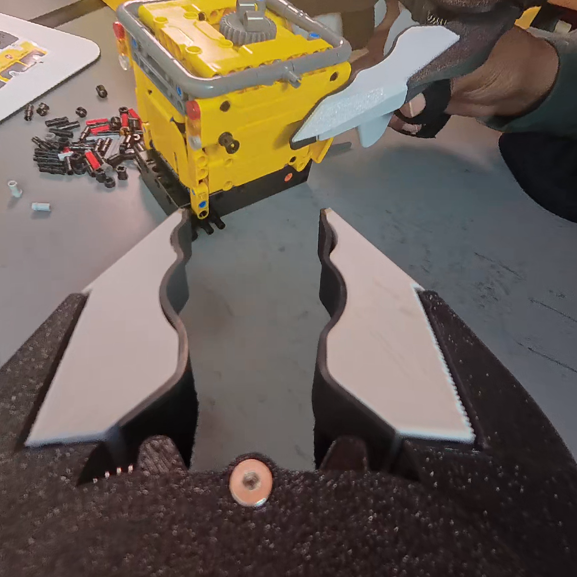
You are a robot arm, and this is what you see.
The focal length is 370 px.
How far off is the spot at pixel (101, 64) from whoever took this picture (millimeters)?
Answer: 310 millimeters
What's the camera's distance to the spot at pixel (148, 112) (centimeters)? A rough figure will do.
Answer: 20 centimeters
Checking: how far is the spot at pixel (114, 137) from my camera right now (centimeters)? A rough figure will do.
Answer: 26 centimeters
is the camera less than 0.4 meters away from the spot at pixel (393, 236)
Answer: yes
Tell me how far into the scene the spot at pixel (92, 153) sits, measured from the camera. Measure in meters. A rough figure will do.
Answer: 0.24 meters
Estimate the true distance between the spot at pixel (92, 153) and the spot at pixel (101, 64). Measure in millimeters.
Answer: 142 millimeters
